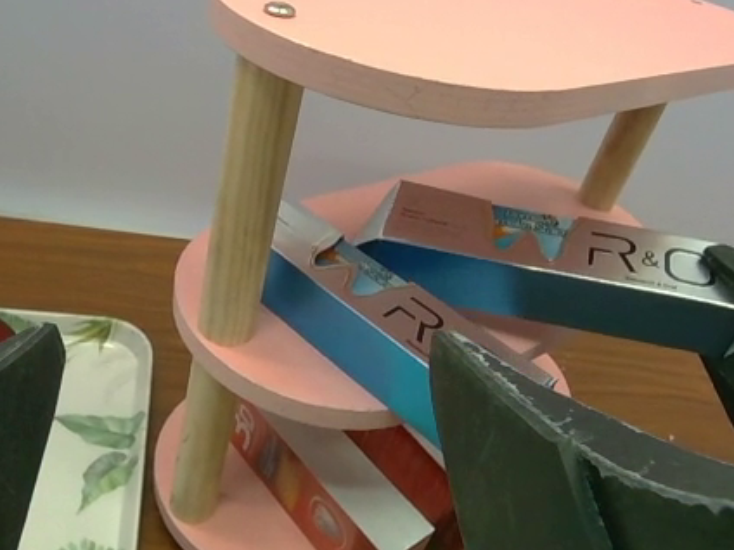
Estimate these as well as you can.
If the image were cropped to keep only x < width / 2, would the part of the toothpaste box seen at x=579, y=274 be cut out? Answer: Yes.
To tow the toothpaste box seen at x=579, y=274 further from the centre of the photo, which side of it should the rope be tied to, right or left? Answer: Right.
